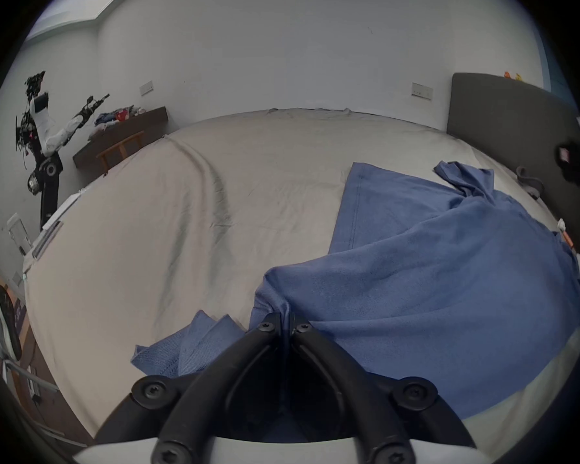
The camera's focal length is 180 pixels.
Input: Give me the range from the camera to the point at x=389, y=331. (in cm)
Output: 9.9 centimetres
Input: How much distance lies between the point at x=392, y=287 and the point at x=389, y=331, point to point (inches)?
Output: 1.4 inches
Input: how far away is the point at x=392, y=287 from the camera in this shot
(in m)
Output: 0.123 metres
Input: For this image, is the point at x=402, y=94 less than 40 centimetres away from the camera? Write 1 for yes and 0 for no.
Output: 0
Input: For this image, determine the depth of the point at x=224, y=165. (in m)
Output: 0.305 metres
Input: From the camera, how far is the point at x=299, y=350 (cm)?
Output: 7.3 centimetres
